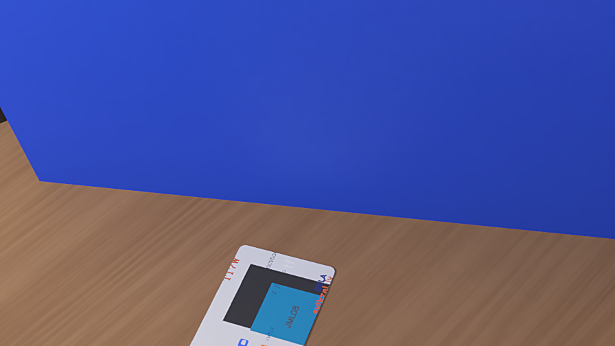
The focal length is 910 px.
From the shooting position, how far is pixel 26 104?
47.9 cm

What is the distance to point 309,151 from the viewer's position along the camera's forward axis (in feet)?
1.51

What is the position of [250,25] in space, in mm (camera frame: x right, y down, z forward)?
(-25, -65, 401)

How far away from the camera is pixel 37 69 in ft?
1.49

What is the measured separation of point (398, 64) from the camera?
400mm

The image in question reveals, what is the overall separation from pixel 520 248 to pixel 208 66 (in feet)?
0.60

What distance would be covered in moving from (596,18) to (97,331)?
28.1cm

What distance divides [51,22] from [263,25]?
4.09 inches

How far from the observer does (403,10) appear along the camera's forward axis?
0.38 m

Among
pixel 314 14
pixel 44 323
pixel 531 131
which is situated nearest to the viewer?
pixel 314 14

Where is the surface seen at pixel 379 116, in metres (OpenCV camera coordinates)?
(0.034, -0.027, 0.429)

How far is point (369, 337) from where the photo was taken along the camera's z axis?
442 millimetres

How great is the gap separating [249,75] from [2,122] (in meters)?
0.22

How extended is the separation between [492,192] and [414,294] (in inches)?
2.52

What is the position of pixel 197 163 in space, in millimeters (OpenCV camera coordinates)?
(-59, -5, 487)

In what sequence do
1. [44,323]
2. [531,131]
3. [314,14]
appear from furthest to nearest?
[44,323] > [531,131] > [314,14]

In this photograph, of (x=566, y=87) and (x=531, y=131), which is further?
(x=531, y=131)

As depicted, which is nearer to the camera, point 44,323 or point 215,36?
point 215,36

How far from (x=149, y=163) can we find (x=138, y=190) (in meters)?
0.03

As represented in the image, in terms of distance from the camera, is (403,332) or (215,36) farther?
(403,332)

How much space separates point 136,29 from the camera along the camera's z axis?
41.8cm

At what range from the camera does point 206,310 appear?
0.46 m

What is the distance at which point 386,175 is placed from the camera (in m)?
0.46
